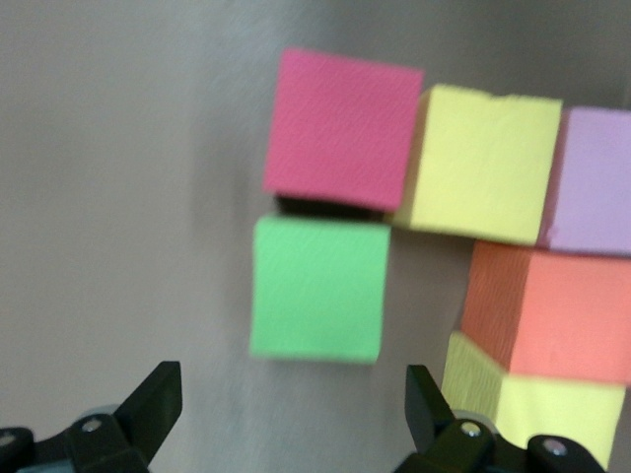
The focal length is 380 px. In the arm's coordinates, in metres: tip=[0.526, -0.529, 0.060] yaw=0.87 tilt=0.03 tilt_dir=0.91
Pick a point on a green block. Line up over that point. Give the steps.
Green block: pixel (317, 287)
Where the gripper would land: (297, 333)
Error right in the picture: about 0.011 m
Error up in the picture: about 0.042 m
Picture right, in the arm's axes = (cos(yaw), sin(yaw)) = (cos(0.87), sin(0.87)) = (0.645, 0.764)
Picture up, in the arm's axes = (-sin(yaw), cos(yaw)) = (-0.764, 0.645)
Move = error right * picture right + error up * picture up = 0.011 * (0.645, 0.764) + 0.042 * (-0.764, 0.645) = (-0.025, 0.035) m
New position = tip + move = (0.526, -0.529) + (-0.025, 0.035) = (0.501, -0.494) m
Length of the move = sqrt((-0.025)^2 + 0.035^2) = 0.043 m
Lined up before moving (within 0.02 m)? 0.043 >= 0.02, so no
